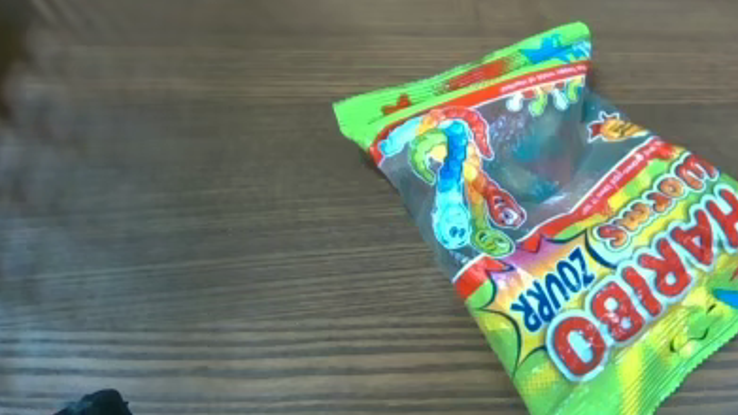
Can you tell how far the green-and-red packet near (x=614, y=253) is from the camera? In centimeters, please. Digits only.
24.1
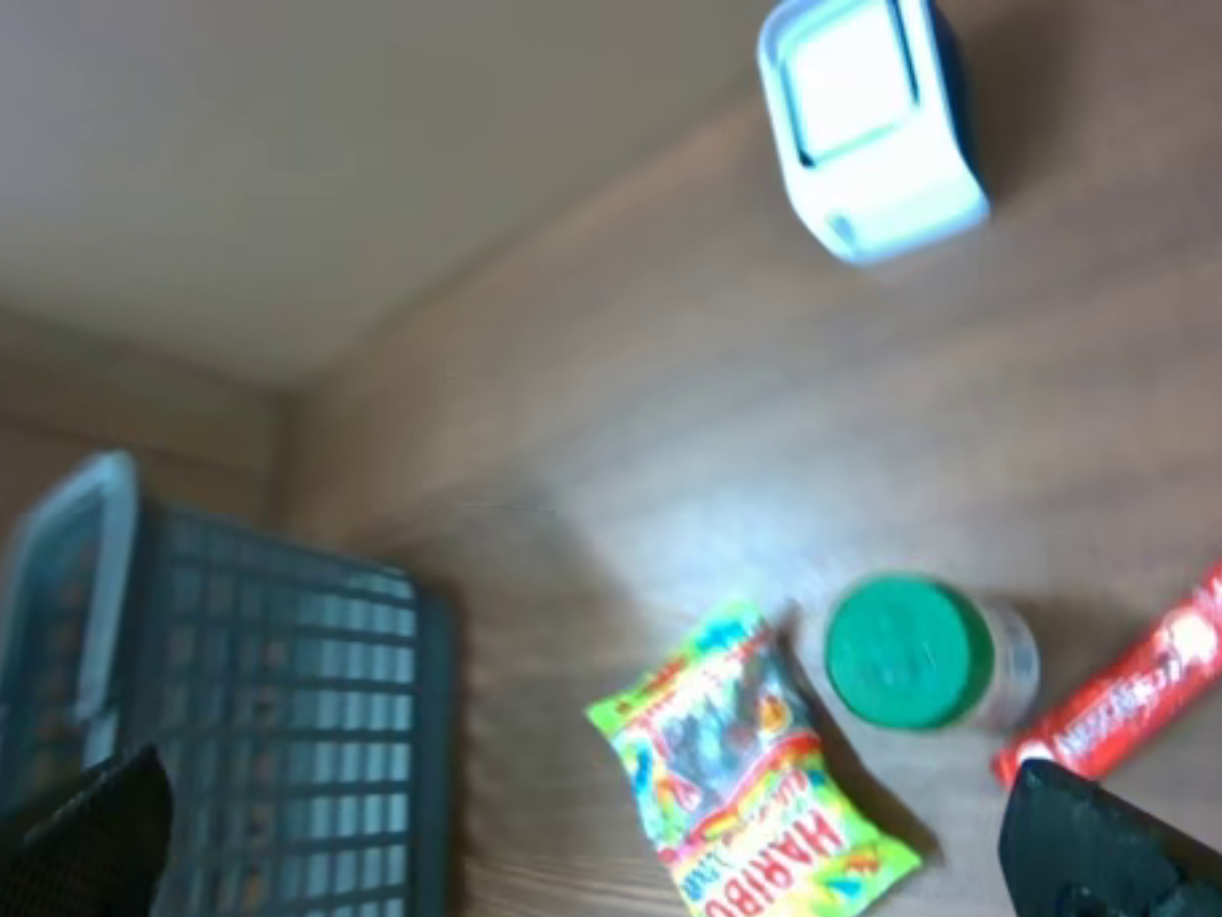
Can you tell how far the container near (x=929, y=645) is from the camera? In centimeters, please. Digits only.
35.2
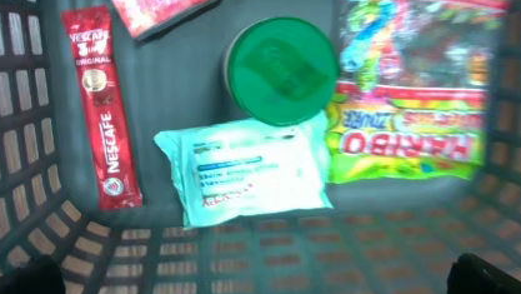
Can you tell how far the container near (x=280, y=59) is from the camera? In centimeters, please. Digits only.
23.9
